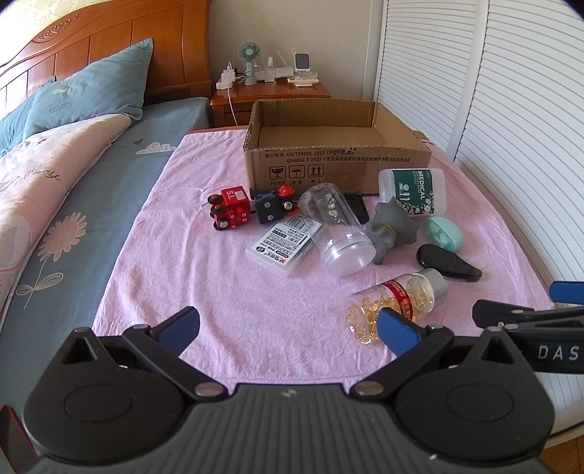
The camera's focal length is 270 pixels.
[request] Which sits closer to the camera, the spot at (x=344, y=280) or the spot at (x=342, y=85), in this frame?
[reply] It's the spot at (x=344, y=280).
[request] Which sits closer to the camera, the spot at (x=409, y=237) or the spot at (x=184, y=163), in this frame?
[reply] It's the spot at (x=409, y=237).
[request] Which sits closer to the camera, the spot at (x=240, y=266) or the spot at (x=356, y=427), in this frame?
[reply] It's the spot at (x=356, y=427).
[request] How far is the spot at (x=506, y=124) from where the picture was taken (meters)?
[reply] Approximately 0.451 m.
